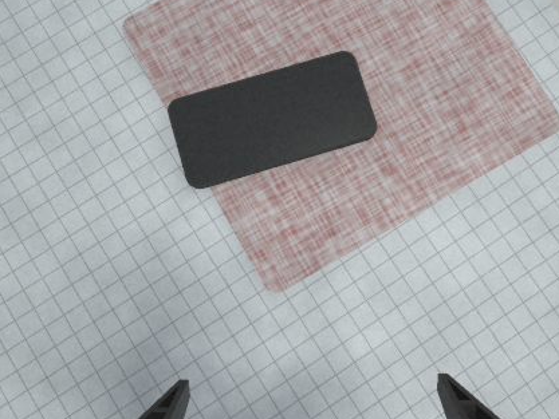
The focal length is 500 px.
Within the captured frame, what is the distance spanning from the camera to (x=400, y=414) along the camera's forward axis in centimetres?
37.4

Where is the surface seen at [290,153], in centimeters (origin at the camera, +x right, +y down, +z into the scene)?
(0.9, -4.4, 38.8)

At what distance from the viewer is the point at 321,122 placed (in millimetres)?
389

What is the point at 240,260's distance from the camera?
1.289ft

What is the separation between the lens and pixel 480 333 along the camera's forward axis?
37.7cm

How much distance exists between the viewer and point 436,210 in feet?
1.272

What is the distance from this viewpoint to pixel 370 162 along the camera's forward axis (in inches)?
15.44

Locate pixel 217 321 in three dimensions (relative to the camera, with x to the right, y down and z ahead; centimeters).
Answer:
(-4.7, 8.6, 38.9)

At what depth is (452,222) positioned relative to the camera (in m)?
0.386

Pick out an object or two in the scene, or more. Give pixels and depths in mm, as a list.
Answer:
- phone (271, 119): 392 mm

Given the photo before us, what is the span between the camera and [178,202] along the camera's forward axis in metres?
0.400
